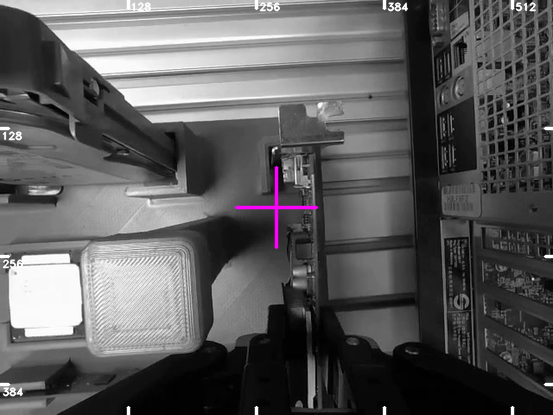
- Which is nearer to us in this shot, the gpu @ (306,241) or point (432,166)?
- the gpu @ (306,241)
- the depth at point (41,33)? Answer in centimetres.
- 7.1 centimeters
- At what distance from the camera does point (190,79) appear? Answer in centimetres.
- 22.5 centimeters
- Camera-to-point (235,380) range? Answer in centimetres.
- 9.5 centimeters
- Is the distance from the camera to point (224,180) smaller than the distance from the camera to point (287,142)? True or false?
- false
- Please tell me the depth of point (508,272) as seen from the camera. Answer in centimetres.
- 21.1 centimeters
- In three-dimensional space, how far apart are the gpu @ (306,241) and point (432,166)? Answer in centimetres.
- 11.4 centimeters
